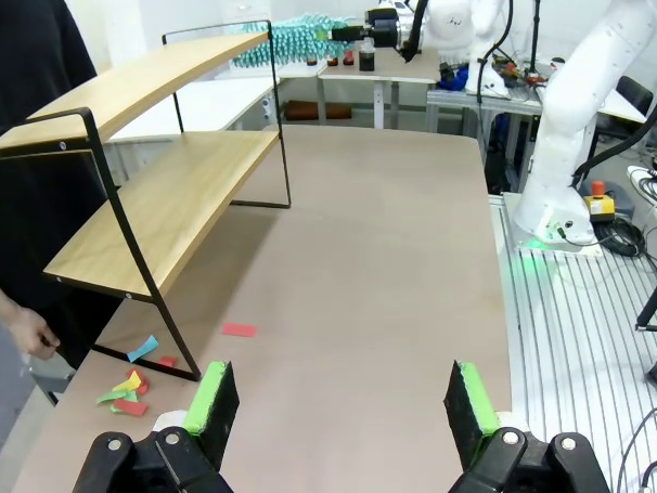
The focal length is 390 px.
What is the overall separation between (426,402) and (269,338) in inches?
8.93

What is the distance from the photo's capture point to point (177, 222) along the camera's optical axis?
0.472 metres

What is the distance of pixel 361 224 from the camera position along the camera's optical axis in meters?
0.716

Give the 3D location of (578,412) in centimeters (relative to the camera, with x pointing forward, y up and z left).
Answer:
(52.7, -27.7, -42.0)

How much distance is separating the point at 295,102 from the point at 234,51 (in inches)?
111.48

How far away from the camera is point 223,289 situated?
60.4cm

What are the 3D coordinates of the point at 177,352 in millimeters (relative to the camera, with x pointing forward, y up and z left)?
(513, -148, 213)

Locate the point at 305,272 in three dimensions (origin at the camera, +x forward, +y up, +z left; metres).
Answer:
(0.625, -0.041, 0.037)

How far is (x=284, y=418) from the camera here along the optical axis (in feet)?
1.421

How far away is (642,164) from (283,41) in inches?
140.10

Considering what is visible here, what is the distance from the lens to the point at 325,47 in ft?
2.492

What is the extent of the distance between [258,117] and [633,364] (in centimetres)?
198.1

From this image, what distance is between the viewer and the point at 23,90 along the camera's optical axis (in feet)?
1.500

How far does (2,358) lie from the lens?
1.133 metres

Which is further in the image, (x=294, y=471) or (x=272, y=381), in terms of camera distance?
(x=272, y=381)

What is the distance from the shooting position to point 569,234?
82.9 centimetres

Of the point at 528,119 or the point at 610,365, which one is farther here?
the point at 528,119

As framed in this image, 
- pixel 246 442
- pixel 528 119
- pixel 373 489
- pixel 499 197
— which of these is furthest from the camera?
pixel 528 119

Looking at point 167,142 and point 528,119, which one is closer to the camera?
point 167,142

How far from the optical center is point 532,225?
2.827 feet

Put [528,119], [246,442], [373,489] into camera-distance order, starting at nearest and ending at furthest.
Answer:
[373,489]
[246,442]
[528,119]

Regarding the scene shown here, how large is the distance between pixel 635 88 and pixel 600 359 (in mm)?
2131

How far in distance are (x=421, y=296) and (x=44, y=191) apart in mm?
649
